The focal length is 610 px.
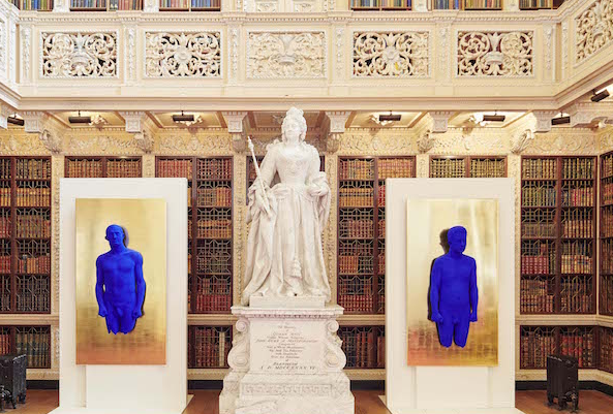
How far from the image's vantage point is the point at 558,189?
697cm

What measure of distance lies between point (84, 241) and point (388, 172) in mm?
3385

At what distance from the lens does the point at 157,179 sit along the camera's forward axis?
5.66 metres

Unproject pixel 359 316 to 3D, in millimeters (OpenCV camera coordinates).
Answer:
(580, 1219, 6797)

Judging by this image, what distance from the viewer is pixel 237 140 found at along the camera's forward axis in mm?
6658

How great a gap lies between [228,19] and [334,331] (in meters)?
3.05

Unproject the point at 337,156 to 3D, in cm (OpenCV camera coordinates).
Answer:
(34, -57, 697)

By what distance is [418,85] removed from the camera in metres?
5.82

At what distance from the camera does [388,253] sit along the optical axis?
5.81 m

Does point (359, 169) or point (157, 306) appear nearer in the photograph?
point (157, 306)

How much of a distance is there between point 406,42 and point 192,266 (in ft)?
10.7

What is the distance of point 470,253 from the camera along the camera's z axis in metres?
5.78

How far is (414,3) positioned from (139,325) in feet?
14.1

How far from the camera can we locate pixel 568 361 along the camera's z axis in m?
5.80

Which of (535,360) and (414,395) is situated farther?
(535,360)

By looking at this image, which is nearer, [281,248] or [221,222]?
[281,248]

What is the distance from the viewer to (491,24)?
589 cm

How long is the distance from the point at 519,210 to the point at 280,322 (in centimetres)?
316

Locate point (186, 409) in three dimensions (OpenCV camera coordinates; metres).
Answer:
(-1.13, 1.91, 5.66)

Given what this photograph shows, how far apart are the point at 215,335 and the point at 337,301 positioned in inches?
55.7

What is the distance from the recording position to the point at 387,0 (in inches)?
264
